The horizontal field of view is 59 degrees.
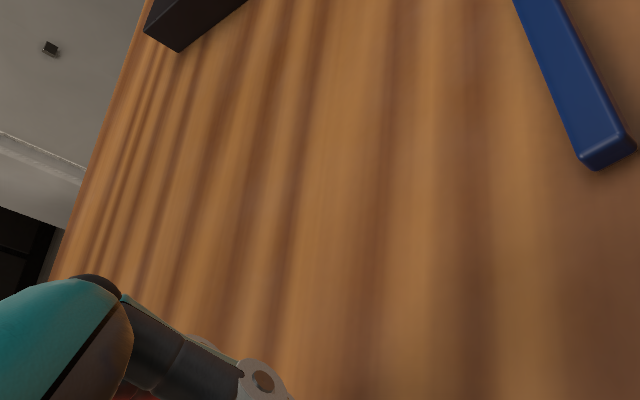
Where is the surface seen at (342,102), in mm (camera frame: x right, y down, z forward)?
(10, -44, 260)

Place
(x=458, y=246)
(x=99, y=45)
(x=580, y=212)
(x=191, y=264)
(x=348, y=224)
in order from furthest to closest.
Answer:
(x=99, y=45) → (x=191, y=264) → (x=348, y=224) → (x=458, y=246) → (x=580, y=212)

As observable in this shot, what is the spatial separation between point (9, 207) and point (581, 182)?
7.380 feet

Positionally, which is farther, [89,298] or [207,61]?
[207,61]

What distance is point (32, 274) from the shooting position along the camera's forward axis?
7.913ft

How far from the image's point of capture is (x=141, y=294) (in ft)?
1.132

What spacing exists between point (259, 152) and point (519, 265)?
0.572 ft

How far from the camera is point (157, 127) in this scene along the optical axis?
17.79 inches

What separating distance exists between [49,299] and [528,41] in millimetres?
168

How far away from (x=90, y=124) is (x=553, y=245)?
1964 millimetres

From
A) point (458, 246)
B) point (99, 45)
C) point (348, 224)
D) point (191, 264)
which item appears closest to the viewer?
point (458, 246)

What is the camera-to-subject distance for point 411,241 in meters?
0.193

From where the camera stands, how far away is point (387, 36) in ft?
0.833

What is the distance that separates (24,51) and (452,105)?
195.8 cm

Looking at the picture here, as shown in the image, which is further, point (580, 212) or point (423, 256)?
point (423, 256)

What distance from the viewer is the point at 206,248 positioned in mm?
304

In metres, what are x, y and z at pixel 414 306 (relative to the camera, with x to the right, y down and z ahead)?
(0.030, 0.034, 0.180)

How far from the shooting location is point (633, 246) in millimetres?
137

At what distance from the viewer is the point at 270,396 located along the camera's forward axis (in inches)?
3.62

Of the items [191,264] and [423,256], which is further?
[191,264]

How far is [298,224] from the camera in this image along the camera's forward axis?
0.813ft

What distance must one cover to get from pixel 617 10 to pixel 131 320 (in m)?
0.159

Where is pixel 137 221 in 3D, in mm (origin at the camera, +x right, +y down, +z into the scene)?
(-128, 15, 401)
